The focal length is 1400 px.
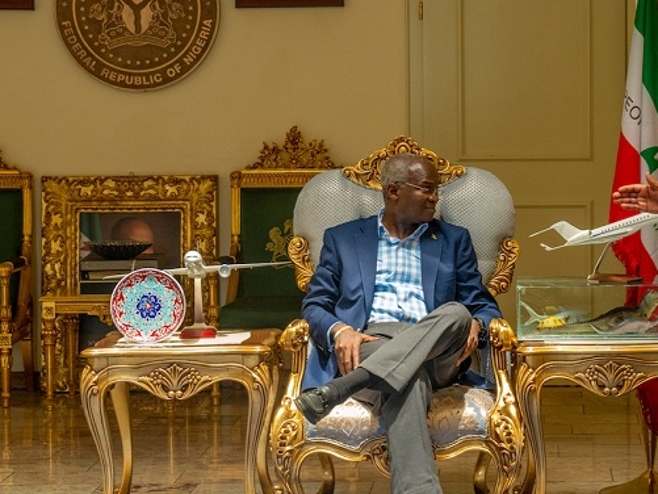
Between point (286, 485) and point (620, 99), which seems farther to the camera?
point (620, 99)

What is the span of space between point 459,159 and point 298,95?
890 millimetres

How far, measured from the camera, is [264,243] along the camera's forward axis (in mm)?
7107

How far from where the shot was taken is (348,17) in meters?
7.21

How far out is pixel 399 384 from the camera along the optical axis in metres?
4.04

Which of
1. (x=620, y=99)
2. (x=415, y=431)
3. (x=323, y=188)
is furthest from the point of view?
(x=620, y=99)

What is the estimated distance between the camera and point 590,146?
709 centimetres

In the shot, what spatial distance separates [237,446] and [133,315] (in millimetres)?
1535

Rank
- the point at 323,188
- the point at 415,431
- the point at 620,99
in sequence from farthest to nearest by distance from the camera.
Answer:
the point at 620,99
the point at 323,188
the point at 415,431

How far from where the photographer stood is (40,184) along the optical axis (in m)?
7.47

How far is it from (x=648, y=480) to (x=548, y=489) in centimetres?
36

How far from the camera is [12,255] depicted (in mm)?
7385

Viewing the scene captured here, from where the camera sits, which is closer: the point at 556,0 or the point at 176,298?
the point at 176,298

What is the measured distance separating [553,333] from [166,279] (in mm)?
1214

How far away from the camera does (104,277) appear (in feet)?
23.4

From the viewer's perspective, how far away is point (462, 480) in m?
5.03

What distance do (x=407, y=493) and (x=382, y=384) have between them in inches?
12.6

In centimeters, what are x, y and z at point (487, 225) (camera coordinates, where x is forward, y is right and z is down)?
(475, 54, -7)

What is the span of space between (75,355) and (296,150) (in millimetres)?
1534

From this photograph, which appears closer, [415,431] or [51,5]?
[415,431]

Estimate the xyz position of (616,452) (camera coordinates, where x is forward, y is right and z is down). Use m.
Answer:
(5.47, 1.13, 0.81)

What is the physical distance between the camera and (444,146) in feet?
23.6

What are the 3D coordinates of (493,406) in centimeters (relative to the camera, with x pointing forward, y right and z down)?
(420, 49, 48)
